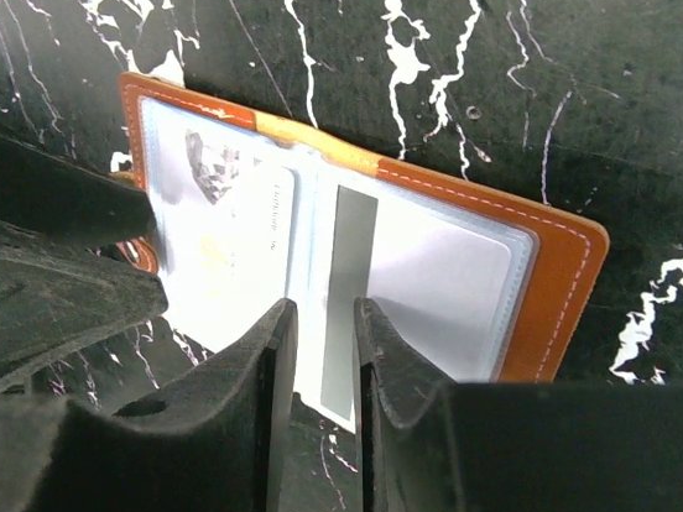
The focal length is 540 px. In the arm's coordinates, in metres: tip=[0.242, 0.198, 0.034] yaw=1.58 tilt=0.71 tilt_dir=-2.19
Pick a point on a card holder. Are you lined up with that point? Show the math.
Card holder: at (303, 219)
Spot straight below the gripper: (347, 289)
Gap right in the image ≈ -0.015 m
Gap up in the image ≈ 0.018 m
Image right, in the arm's axes = (cos(yaw), sin(yaw)) = (cos(1.58), sin(1.58)) = (-0.009, 1.000)
Image up, in the arm's axes = (-sin(yaw), cos(yaw)) = (-1.000, -0.009)
Move = gap right * image right + gap up * image up = -0.015 * (-0.009, 1.000) + 0.018 * (-1.000, -0.009) = (-0.018, -0.015) m
New position = tip + move = (0.242, 0.198) + (-0.018, -0.015) = (0.224, 0.183) m
Distance to move = sqrt((-0.018)^2 + (-0.015)^2) = 0.023 m
Lined up (within 0.02 m)? 0.023 >= 0.02, so no
